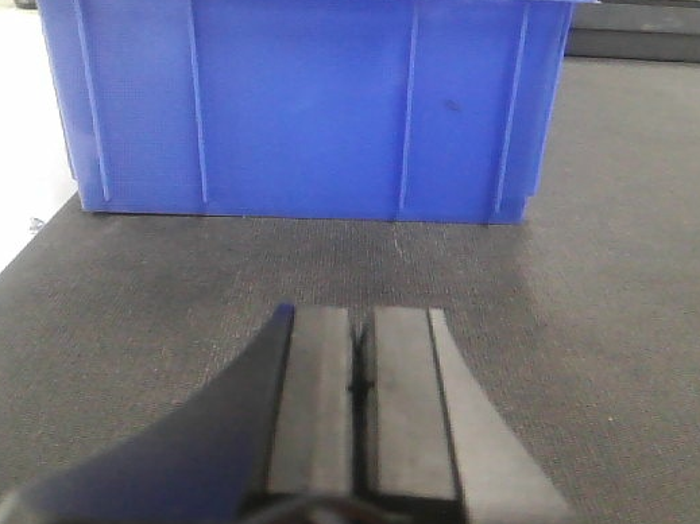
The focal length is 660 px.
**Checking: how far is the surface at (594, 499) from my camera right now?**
Along the camera's viewing axis, the surface at (594, 499) is 27 cm out.

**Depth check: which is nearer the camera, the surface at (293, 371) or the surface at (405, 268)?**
Looking at the surface at (293, 371) and the surface at (405, 268), the camera sits closer to the surface at (293, 371).

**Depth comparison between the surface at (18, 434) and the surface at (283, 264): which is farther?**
Out of the surface at (18, 434) and the surface at (283, 264), the one further from the camera is the surface at (283, 264).

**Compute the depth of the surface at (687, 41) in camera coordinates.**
The z-distance from the camera to the surface at (687, 41) is 98 cm.

